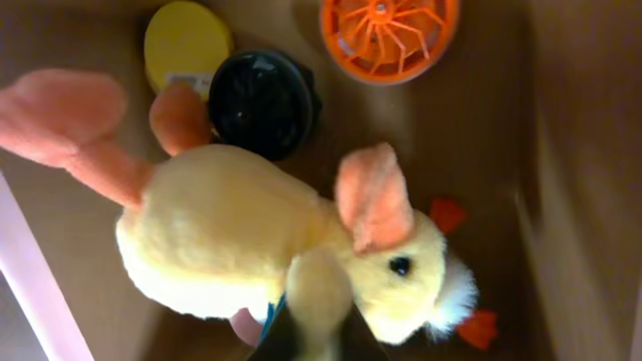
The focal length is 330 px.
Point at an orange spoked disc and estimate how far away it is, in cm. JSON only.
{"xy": [386, 35], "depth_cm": 12.3}
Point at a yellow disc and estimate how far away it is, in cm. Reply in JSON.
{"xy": [188, 38], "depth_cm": 16.4}
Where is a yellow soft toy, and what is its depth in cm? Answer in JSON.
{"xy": [219, 222], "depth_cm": 11.0}
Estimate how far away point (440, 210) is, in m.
0.164
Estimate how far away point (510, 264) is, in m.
0.164
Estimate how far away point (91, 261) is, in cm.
14.3
